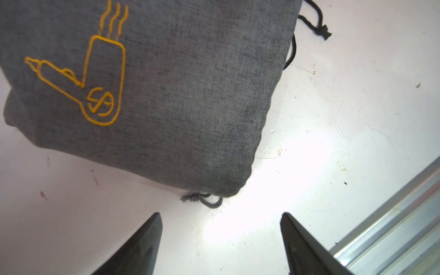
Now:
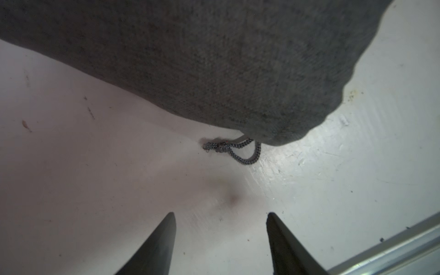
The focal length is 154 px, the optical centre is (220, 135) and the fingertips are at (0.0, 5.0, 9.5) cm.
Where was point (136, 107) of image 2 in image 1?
[131, 175]
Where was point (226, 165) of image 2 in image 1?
[199, 210]
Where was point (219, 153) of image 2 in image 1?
[193, 202]
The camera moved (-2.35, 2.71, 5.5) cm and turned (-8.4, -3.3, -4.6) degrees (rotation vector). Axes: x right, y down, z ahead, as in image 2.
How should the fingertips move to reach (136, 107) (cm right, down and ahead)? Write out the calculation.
Same point in image 1: (131, 175)
Lens distortion: small, but non-square pixels can throw off triangulation
Depth ≈ 12.1 cm
Right of the camera ≈ -6.6 cm
Down from the camera ≈ -2.0 cm
From the fingertips = (right, down, depth) - fingertips = (-6.6, -2.0, 12.1) - (0.0, 5.0, 9.5) = (-6.6, -7.0, 2.6) cm
Between the fingers? no
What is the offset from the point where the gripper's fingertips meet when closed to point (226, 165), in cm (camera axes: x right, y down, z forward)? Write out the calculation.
Same point in image 1: (199, 210)
Lens distortion: small
Without the rotation = (199, 210) rotated by (8.4, 3.3, 4.6) degrees = (204, 182)
Disparity in x = 204 - 226 = -22 px
Pixels from centre = 204 - 220 = -16 px
Depth = (focal length × move right - pixels from centre × move ahead) / disparity = (154 × (-2.35) - (-16) × 5.5) / (-22) = (-361.9 - (-88)) / (-22) = -273.9 / (-22) = 12.4 cm
Right of the camera = (x - centre x) × depth / focal length = (226 - 220) × 12.4 / 154 = 0.5 cm
Down from the camera = (y - centre y) × depth / focal length = (165 - 135) × 12.4 / 154 = 2.4 cm
From the fingertips = (right, down, depth) - fingertips = (0.5, 2.4, 12.4) - (0.0, 5.0, 9.5) = (0.5, -2.6, 2.9) cm
Between the fingers? no
